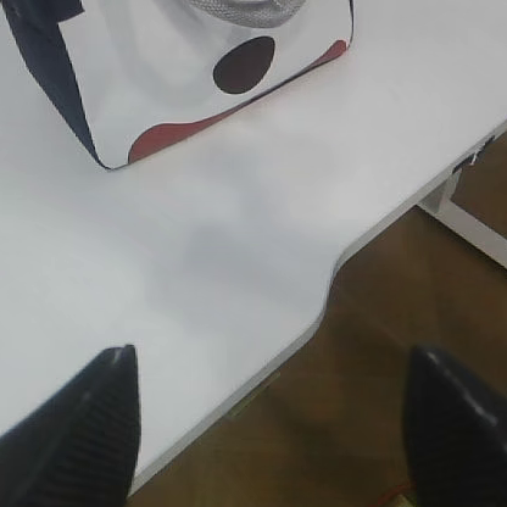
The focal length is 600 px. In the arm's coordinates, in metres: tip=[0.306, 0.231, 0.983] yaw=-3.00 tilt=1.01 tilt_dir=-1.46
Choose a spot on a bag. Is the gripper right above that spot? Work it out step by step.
Bag: pixel (176, 68)
Going straight down, the gripper lands: below the image
Offset right in the image ≈ -0.054 m
Offset up in the image ≈ 0.264 m
Image right, in the arm's axes = (cos(yaw), sin(yaw)) = (cos(-3.00), sin(-3.00)) = (-0.990, -0.141)
Image up, in the arm's axes = (-sin(yaw), cos(yaw)) = (0.141, -0.990)
Move = offset right × image right + offset up × image up = -0.054 × (-0.990, -0.141) + 0.264 × (0.141, -0.990) = (0.091, -0.254) m
Goal = tip + move = (0.306, 0.231) + (0.091, -0.254) = (0.397, -0.023) m
Distance to move = √(0.091² + (-0.254)²) = 0.270 m
Lined up (within 0.02 m)? 0.270 ≥ 0.02, so no
